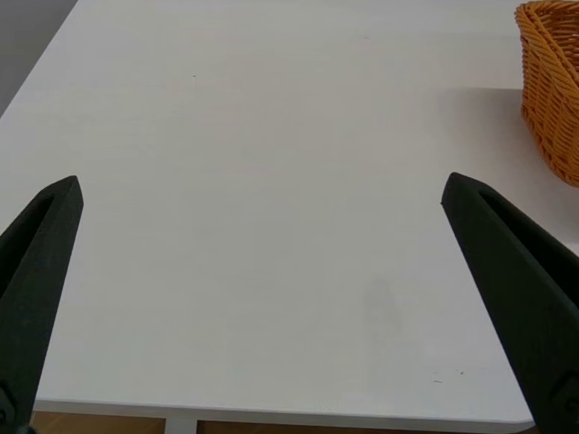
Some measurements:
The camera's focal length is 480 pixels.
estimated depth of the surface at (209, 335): 12 inches
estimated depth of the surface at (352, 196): 15 inches
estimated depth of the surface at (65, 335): 11 inches
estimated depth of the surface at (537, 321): 4 inches
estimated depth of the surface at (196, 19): 22 inches
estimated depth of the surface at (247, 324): 12 inches
